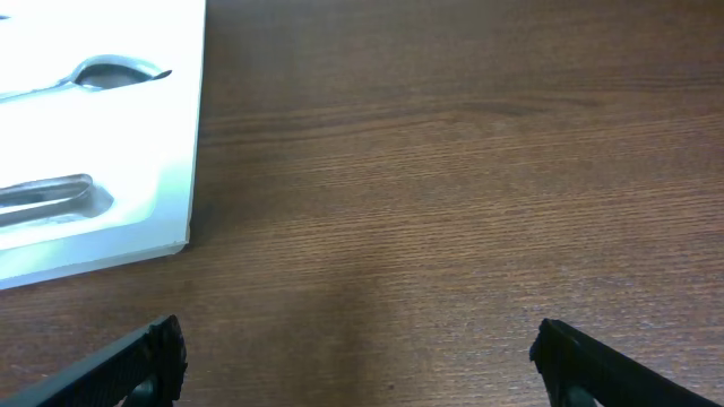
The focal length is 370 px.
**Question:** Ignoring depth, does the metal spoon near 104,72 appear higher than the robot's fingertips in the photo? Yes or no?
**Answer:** Yes.

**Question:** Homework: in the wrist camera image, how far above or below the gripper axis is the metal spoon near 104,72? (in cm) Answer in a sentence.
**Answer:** In the gripper frame, the metal spoon near 104,72's up/down displacement from the approach line is 4.6 centimeters up.

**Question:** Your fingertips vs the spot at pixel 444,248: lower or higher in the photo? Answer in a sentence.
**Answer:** In the photo, the fingertips appear lower than the spot at pixel 444,248.

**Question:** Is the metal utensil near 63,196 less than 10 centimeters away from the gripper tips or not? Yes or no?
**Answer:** No

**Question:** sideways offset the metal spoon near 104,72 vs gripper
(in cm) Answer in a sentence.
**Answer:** With respect to the gripper tips, the lateral displacement of the metal spoon near 104,72 is 19.5 centimeters left.

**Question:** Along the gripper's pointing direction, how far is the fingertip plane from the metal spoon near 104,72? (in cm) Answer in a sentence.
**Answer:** Projected onto the approach axis, the distance from the fingertips to the metal spoon near 104,72 comes to 21.9 centimeters.

